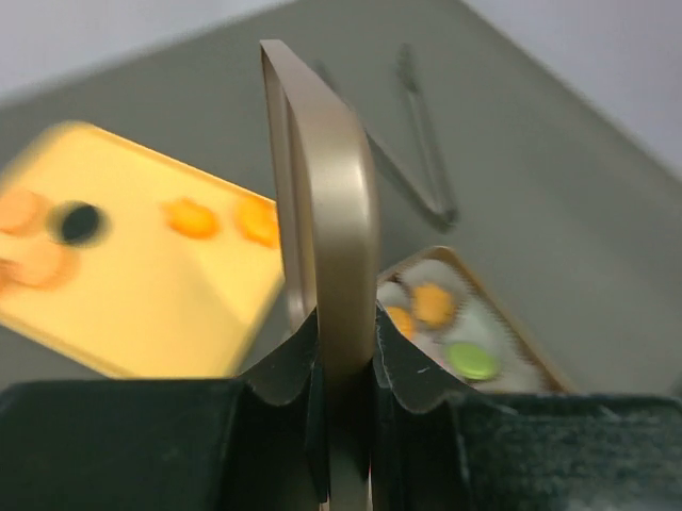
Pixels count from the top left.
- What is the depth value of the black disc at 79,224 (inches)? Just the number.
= 17
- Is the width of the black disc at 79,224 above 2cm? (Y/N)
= Y
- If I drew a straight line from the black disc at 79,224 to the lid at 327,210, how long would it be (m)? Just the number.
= 0.44
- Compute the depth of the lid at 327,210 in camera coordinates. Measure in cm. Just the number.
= 7
